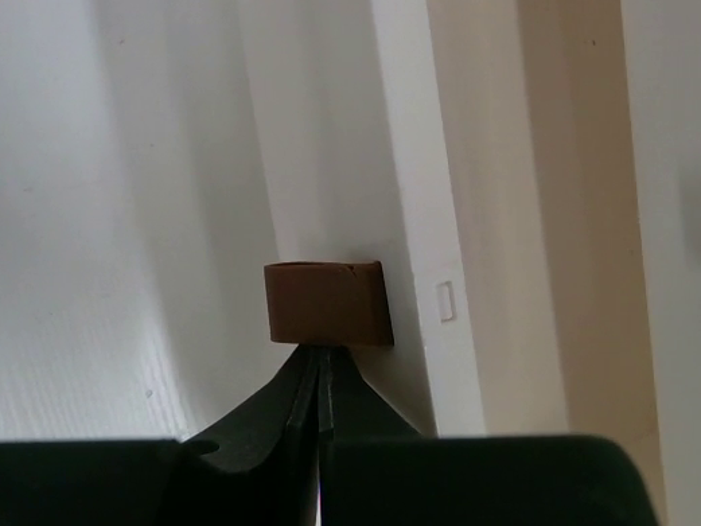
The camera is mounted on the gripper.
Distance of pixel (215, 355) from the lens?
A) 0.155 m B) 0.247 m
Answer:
B
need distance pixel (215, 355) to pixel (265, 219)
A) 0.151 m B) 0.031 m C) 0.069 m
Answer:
C
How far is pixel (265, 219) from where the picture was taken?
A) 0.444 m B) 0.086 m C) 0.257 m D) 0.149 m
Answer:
C
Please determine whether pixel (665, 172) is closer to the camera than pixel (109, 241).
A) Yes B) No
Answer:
A
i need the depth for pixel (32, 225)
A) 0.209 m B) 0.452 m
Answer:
A
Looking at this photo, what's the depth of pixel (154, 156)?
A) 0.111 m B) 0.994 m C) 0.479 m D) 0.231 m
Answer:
D
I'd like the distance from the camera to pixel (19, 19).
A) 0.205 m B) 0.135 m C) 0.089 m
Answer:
A
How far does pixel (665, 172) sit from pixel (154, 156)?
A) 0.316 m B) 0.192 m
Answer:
B
